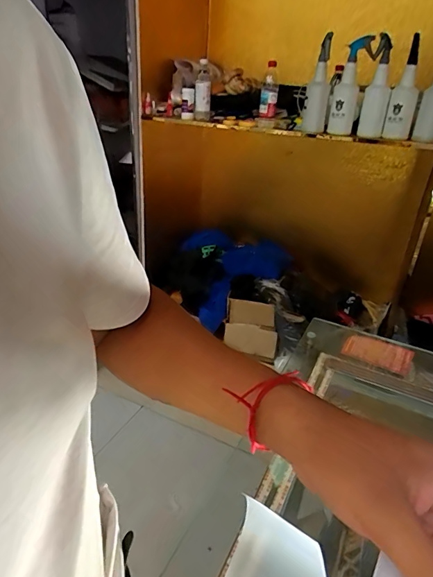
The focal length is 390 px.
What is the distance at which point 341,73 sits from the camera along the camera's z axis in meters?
1.446

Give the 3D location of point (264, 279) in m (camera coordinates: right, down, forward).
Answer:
(0.231, -0.042, 1.911)

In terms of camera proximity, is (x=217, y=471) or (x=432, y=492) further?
(x=217, y=471)

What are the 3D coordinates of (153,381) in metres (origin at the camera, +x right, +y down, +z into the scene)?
(-0.054, 0.081, 0.340)

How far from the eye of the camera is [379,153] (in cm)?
184.4

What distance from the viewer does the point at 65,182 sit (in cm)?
22.1

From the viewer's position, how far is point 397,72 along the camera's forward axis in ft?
4.589

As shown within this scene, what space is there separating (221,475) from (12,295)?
1.624 m

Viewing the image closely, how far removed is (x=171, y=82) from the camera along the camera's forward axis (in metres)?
1.769

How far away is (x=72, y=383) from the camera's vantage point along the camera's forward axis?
0.209 metres

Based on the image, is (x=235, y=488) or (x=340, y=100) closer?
(x=340, y=100)

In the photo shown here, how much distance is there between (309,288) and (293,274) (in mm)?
109

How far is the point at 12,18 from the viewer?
0.620 feet

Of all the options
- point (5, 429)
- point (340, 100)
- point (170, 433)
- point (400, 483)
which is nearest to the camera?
point (5, 429)

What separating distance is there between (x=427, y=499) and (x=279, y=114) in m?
1.739

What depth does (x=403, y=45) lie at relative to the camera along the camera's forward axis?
1387 millimetres

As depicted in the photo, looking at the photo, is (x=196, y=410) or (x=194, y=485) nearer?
(x=196, y=410)

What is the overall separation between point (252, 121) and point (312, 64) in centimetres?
45.0

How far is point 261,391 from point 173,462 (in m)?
1.547

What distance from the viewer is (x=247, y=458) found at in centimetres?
162.1

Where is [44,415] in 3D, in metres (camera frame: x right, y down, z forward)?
(-0.082, 0.061, 0.188)

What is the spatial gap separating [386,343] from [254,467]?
960 millimetres

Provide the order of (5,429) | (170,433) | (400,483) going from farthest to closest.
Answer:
(170,433), (400,483), (5,429)
